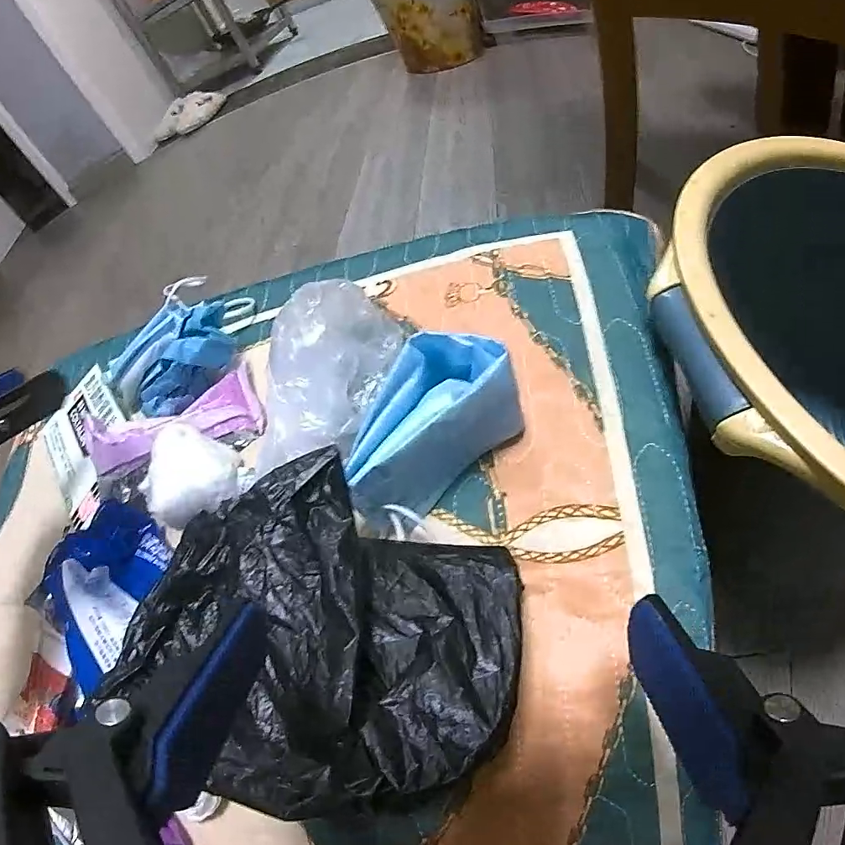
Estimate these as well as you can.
**Which half, bottom or top, does the blue printed pouch occupy after the frame is given a three-quarter turn clockwise?**
bottom

**Would turning the camera to the left make the white wad drift toward the edge of the frame?**
no

**In a horizontally flipped, selfie-style version of this photo, is the blue printed pouch on the left or right?**
right

